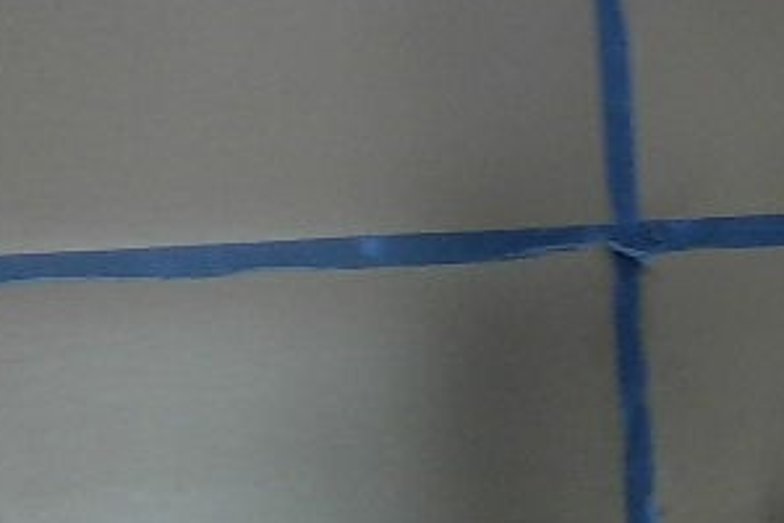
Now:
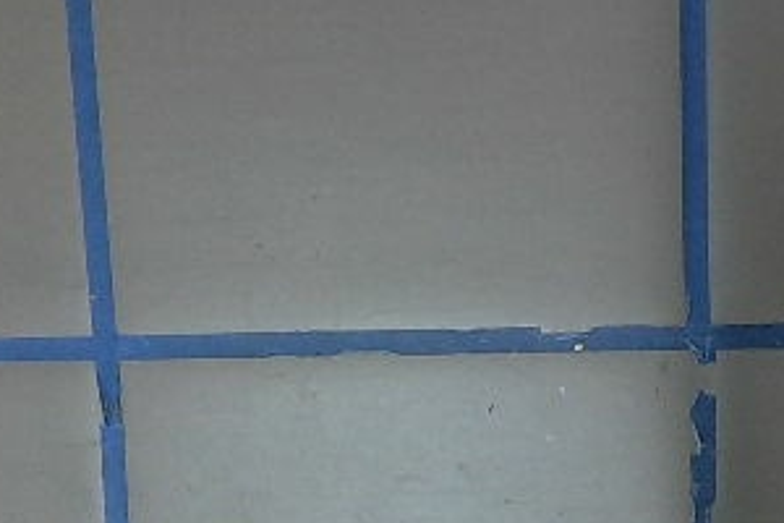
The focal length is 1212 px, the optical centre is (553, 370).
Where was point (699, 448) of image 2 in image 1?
out of view
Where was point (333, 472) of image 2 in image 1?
out of view
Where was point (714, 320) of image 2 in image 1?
out of view
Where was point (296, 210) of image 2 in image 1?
out of view
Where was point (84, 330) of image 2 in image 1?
out of view
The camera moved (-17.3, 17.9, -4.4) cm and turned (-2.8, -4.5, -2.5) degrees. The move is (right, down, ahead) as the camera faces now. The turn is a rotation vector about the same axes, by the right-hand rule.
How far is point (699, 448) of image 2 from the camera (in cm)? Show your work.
Same point in image 1: out of view, so can't triangulate
Estimated depth ≈ 47.8 cm
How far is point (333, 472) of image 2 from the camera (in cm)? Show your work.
Same point in image 1: out of view, so can't triangulate
Estimated depth ≈ 48.9 cm
